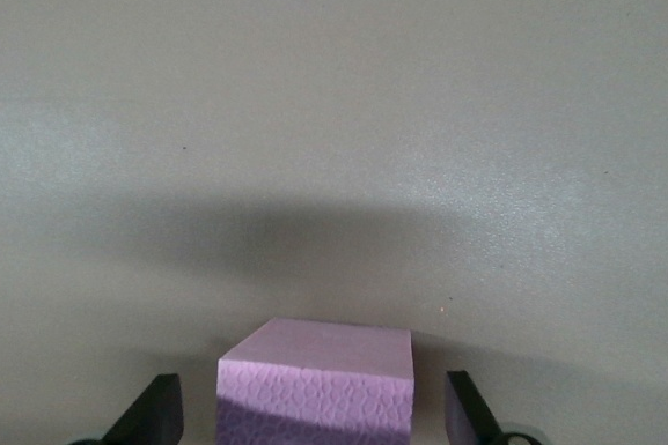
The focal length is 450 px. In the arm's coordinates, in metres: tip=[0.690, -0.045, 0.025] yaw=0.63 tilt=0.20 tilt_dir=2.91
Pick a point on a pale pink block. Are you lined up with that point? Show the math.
Pale pink block: pixel (317, 405)
Going straight down, the gripper lands at: (314, 378)
Error right in the picture ≈ 0.007 m
Error up in the picture ≈ 0.001 m
Picture right, in the arm's axes = (cos(yaw), sin(yaw)) = (cos(0.63), sin(0.63)) = (0.808, 0.589)
Picture up, in the arm's axes = (-sin(yaw), cos(yaw)) = (-0.589, 0.808)
Move = error right × picture right + error up × picture up = 0.007 × (0.808, 0.589) + 0.001 × (-0.589, 0.808) = (0.005, 0.005) m
Target = tip + move = (0.690, -0.045) + (0.005, 0.005) = (0.695, -0.040) m
Distance to move = √(0.005² + 0.005²) = 0.007 m
Lined up (within 0.02 m)? 0.007 < 0.02, so yes
